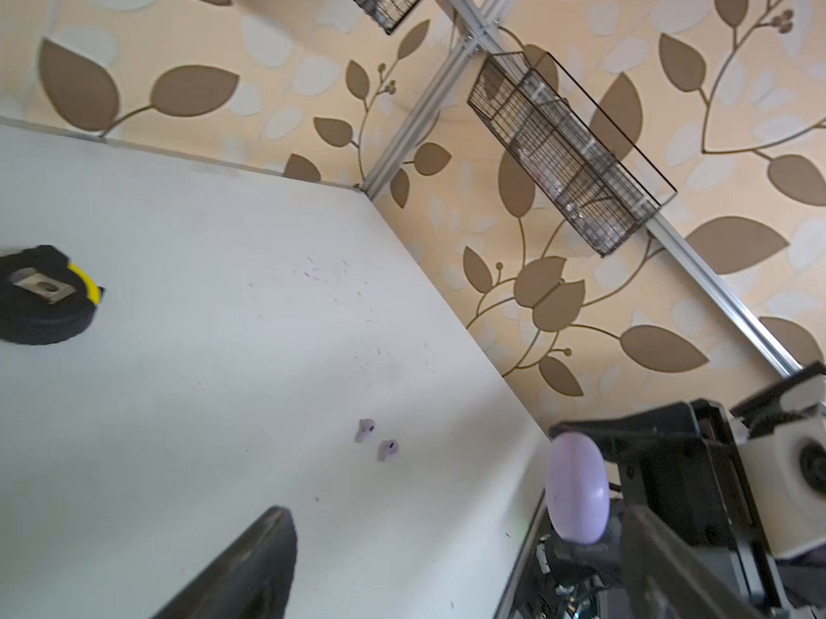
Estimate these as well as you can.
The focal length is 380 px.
fingers to the tape measure @ (28,294) forward along the gripper's axis: 8 in
the tape measure @ (28,294) lateral side relative to the gripper: left
